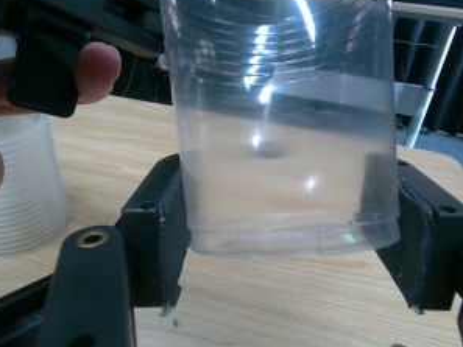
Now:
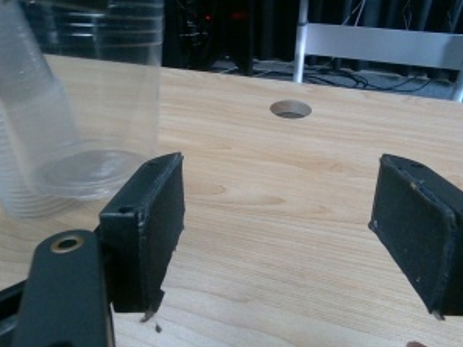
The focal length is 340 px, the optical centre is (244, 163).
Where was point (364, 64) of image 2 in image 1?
[325, 105]
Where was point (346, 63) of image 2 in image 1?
[309, 102]
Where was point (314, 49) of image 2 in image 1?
[280, 88]
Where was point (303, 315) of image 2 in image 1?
out of view
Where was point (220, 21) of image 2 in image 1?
hidden
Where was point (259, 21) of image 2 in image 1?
hidden
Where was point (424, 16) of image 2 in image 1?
hidden
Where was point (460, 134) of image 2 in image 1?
hidden
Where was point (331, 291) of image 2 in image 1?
[313, 333]
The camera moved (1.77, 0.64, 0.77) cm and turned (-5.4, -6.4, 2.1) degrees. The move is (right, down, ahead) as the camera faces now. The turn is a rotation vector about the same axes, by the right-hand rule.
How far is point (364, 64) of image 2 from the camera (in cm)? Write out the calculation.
Match in image 1: (325, 105)
Lens distortion: small
Corrected for the turn = (325, 105) rotated by (5.4, 6.4, -2.1) degrees = (366, 65)
Shift in x = 366 − 364 = 2 px, too small to triangulate
Depth by eye ≈ 204.1 cm
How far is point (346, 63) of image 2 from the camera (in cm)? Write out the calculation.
Match in image 1: (309, 102)
Lens distortion: small
Corrected for the turn = (309, 102) rotated by (5.4, 6.4, -2.1) degrees = (348, 63)
Shift in x = 348 − 346 = 2 px, too small to triangulate
Depth by eye ≈ 204.8 cm
